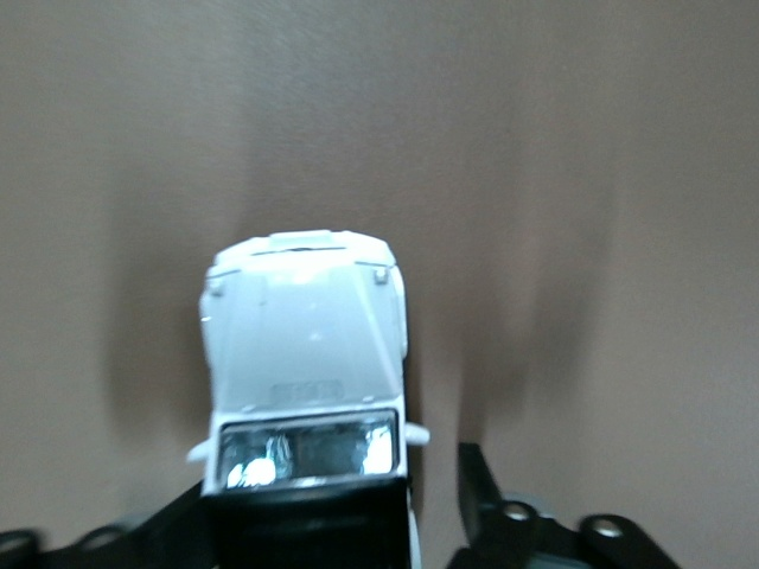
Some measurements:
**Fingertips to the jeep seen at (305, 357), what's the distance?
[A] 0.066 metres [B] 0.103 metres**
A

